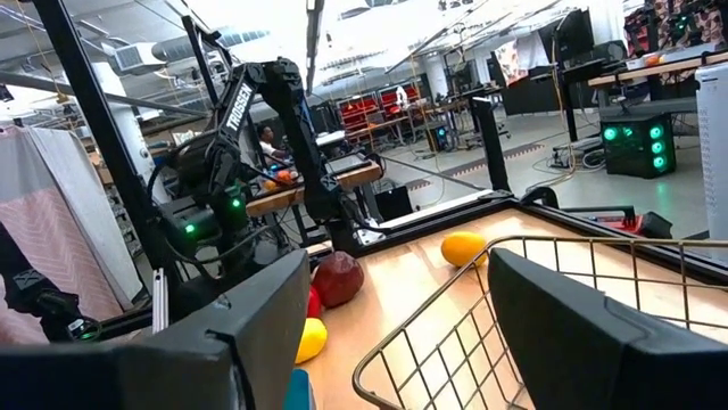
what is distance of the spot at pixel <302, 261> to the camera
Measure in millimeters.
Around 97 mm.
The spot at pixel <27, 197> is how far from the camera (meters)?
It's roughly 2.20 m from the lens.
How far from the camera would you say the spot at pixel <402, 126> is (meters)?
Its depth is about 4.89 m.
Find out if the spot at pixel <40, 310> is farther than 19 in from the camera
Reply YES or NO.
YES
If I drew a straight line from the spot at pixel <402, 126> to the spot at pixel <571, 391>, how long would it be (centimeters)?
I'd say 496 cm.
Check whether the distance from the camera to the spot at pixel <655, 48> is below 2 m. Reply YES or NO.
NO
